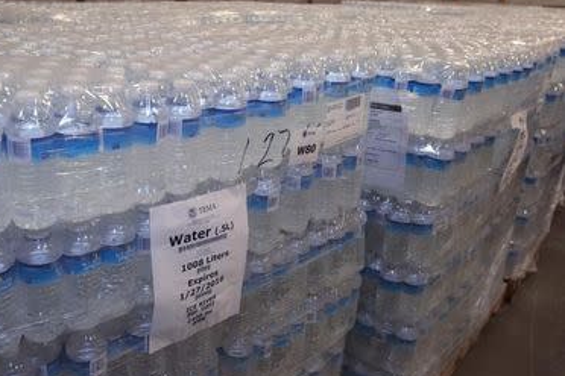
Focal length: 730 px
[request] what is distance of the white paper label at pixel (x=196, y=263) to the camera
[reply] 112.4 cm
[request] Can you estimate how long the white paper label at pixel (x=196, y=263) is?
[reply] 24.7 cm
